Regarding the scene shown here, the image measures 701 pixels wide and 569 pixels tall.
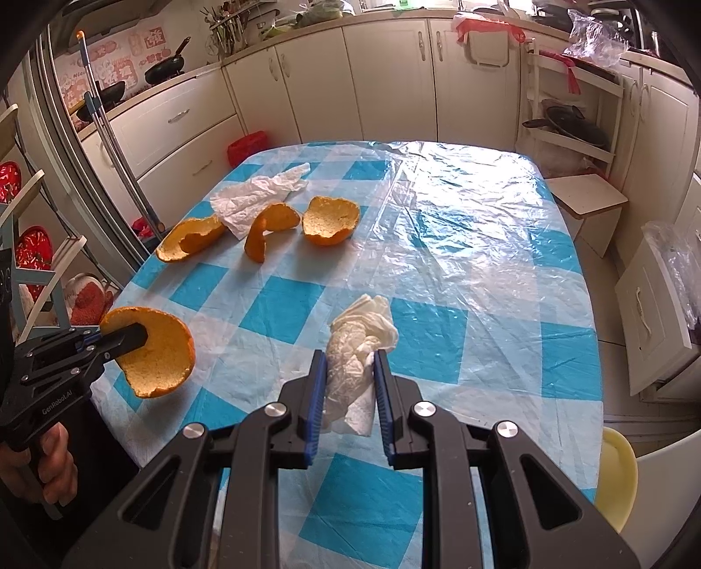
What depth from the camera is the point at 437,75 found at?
799 mm

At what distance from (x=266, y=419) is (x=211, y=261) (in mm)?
246

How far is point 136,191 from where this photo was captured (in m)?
0.60

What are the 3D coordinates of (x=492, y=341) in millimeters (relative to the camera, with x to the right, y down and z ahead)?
(92, 31, 156)

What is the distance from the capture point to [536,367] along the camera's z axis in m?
0.14

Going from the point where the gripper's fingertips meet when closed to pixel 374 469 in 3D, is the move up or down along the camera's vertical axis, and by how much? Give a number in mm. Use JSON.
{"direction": "down", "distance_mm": 57}

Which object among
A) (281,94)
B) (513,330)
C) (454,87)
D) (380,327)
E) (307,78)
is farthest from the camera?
(281,94)

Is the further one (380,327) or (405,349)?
(405,349)

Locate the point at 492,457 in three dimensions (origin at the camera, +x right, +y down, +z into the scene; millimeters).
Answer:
(41, 47, 59)

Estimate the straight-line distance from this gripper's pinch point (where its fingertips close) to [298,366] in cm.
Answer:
5.7

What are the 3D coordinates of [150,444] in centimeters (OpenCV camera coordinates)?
(-15.3, 11.5, 14.0)

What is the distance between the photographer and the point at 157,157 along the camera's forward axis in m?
0.90

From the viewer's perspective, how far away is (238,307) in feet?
0.71

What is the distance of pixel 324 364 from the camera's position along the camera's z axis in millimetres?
112

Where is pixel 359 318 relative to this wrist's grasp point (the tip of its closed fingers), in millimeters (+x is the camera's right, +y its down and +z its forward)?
(4, -25, 2)

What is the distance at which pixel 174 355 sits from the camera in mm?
159

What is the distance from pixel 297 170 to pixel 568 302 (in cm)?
34.6

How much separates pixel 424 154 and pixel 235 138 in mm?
1432

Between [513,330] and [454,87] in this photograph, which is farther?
[454,87]

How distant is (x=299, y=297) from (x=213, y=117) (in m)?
1.51

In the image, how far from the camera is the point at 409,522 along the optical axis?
0.10m

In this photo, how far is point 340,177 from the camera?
0.33 metres

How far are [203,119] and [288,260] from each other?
4.656 feet

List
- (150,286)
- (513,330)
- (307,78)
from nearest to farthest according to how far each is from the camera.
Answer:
(513,330), (150,286), (307,78)

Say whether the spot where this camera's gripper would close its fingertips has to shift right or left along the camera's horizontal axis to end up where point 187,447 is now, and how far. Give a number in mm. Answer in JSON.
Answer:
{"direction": "left", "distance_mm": 46}

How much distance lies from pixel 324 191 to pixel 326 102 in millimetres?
1124

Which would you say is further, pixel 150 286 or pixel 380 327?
pixel 150 286
